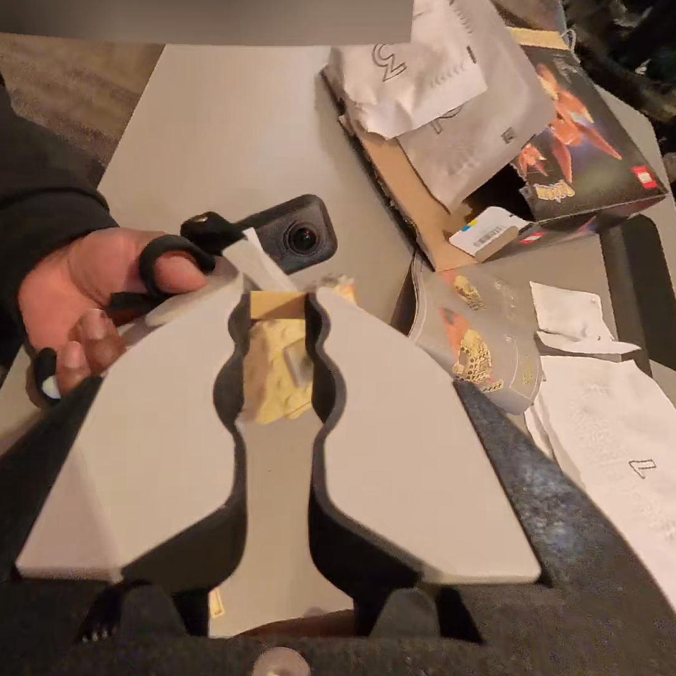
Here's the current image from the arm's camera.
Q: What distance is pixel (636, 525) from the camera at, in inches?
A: Around 17.9 inches
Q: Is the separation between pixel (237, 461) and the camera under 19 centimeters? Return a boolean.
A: True
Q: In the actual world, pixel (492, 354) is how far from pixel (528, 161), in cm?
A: Around 21.4 centimeters
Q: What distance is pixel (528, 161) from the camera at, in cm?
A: Around 52.8 centimeters
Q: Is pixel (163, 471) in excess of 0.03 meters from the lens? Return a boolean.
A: True
